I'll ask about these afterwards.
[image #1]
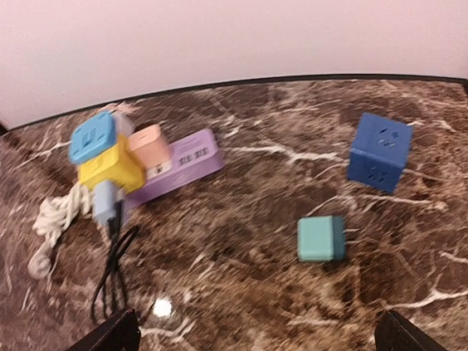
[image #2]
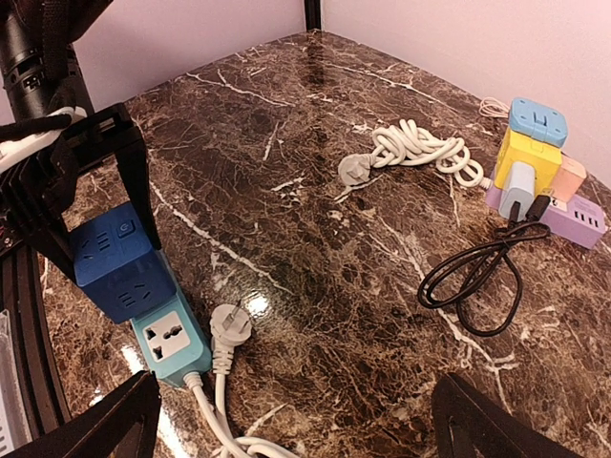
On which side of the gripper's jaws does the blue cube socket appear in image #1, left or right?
right
